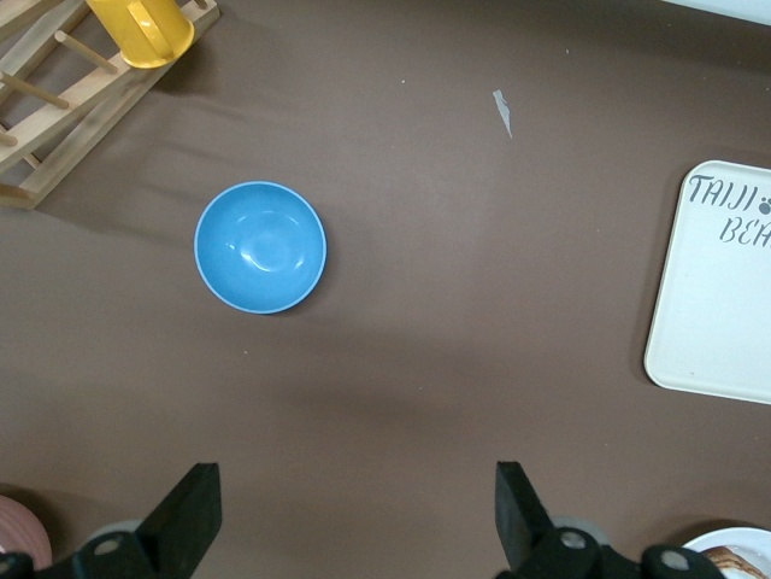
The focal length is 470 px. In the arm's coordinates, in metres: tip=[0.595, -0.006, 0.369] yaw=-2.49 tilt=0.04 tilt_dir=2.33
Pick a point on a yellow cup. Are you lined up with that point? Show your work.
Yellow cup: at (151, 30)
Where the gripper would land: (379, 306)
Gap right in the picture ≈ -0.194 m
Gap up in the picture ≈ 0.263 m
Picture right, in the arm's axes = (cos(yaw), sin(yaw)) = (cos(-2.49), sin(-2.49)) = (-0.795, -0.606)
Picture up, in the arm's axes = (-sin(yaw), cos(yaw)) = (0.606, -0.795)
Move = gap right × picture right + gap up × picture up = -0.194 × (-0.795, -0.606) + 0.263 × (0.606, -0.795) = (0.314, -0.092) m
New position = tip + move = (0.595, -0.006) + (0.314, -0.092) = (0.909, -0.098) m
Distance to move = √(0.314² + (-0.092)²) = 0.327 m
Lined up (within 0.02 m)? 0.327 ≥ 0.02, so no
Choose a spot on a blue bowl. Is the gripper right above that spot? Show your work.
Blue bowl: at (260, 241)
Where the gripper would land: (379, 306)
Gap right in the picture ≈ -0.129 m
Gap up in the picture ≈ 0.076 m
Picture right, in the arm's axes = (cos(yaw), sin(yaw)) = (cos(-2.49), sin(-2.49)) = (-0.795, -0.606)
Picture up, in the arm's axes = (-sin(yaw), cos(yaw)) = (0.606, -0.795)
Move = gap right × picture right + gap up × picture up = -0.129 × (-0.795, -0.606) + 0.076 × (0.606, -0.795) = (0.149, 0.018) m
New position = tip + move = (0.595, -0.006) + (0.149, 0.018) = (0.744, 0.012) m
Distance to move = √(0.149² + 0.018²) = 0.150 m
Lined up (within 0.02 m)? 0.150 ≥ 0.02, so no
